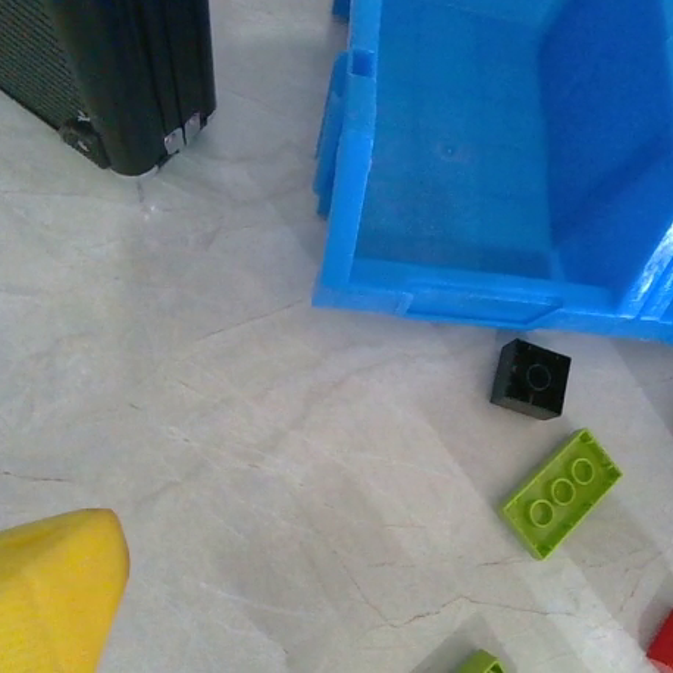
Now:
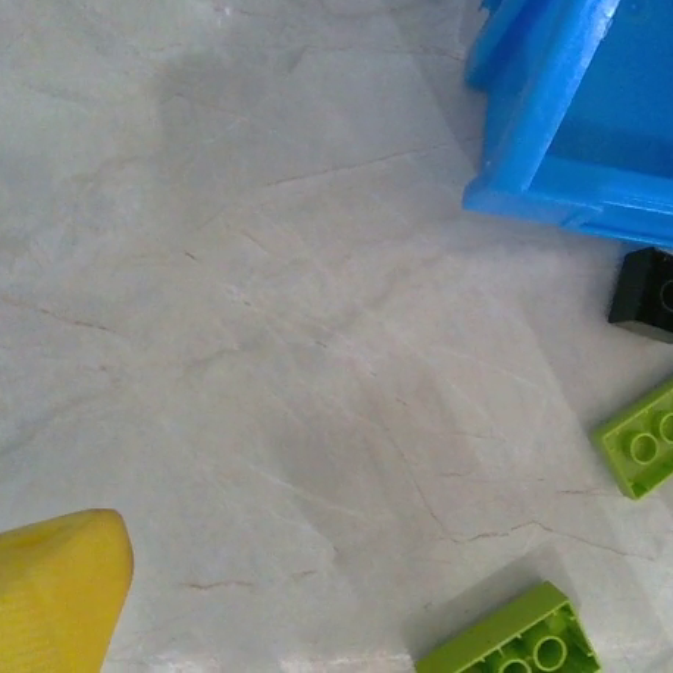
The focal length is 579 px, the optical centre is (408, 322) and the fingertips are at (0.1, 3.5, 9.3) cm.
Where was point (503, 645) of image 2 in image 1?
out of view
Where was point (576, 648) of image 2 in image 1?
out of view
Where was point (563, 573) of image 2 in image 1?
[495, 641]
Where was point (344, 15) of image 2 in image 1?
[246, 201]
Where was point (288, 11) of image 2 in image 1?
[202, 204]
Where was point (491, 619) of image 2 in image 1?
out of view
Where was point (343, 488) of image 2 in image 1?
[286, 592]
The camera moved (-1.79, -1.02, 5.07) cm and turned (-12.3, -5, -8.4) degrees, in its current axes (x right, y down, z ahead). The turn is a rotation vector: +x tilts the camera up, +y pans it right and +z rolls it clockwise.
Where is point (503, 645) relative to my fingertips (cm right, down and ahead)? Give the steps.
Same point in image 1: out of view, so can't triangulate
Depth: about 22.1 cm
Right of the camera: about 3.7 cm
Down from the camera: about 12.5 cm
Offset = (right, down, depth) - fingertips = (3.7, 12.5, 22.1) - (0.1, 3.5, 9.3) = (3.6, 9.0, 12.8) cm
Between the fingers? no
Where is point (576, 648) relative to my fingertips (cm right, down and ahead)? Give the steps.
Same point in image 1: out of view, so can't triangulate
Depth: about 22.7 cm
Right of the camera: about 6.7 cm
Down from the camera: about 13.0 cm
Offset = (right, down, depth) - fingertips = (6.7, 13.0, 22.7) - (0.1, 3.5, 9.3) = (6.6, 9.5, 13.4) cm
Between the fingers? no
